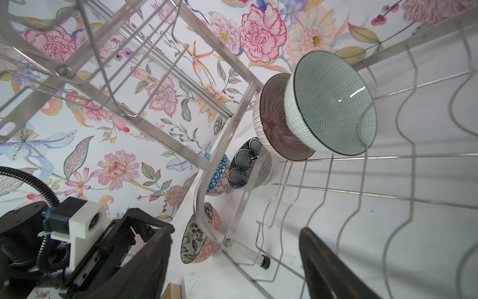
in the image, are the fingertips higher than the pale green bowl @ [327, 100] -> no
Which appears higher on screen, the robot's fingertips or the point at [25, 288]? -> the robot's fingertips
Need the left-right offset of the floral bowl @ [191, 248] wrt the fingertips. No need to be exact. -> 4 inches to the left
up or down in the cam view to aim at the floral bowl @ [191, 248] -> down
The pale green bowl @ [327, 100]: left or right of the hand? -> right
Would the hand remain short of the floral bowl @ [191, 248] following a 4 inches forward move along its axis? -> yes
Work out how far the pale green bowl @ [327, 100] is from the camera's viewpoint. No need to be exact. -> about 9 inches
